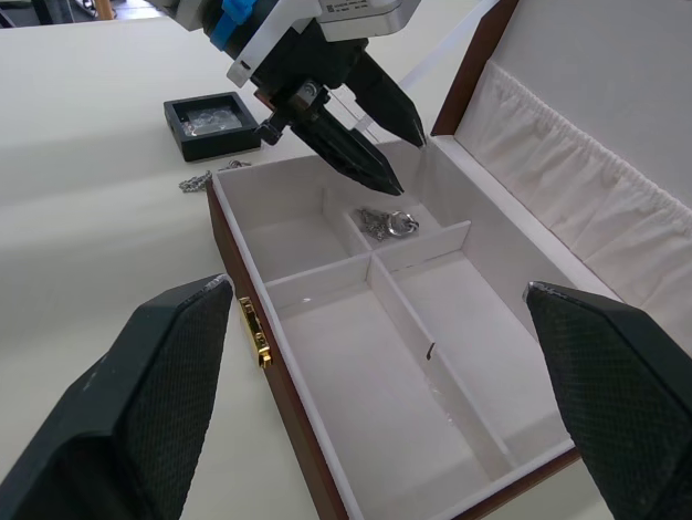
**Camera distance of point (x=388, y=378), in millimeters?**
Roughly 244 millimeters.

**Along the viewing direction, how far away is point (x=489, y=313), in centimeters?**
I'd say 28.2 centimeters.

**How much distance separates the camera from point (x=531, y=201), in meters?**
Point (x=531, y=201) sits about 0.280 meters away.

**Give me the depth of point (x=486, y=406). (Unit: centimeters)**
Estimated at 23.7 centimeters.

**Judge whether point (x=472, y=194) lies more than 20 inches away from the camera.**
no

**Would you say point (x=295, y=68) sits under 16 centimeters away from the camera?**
no

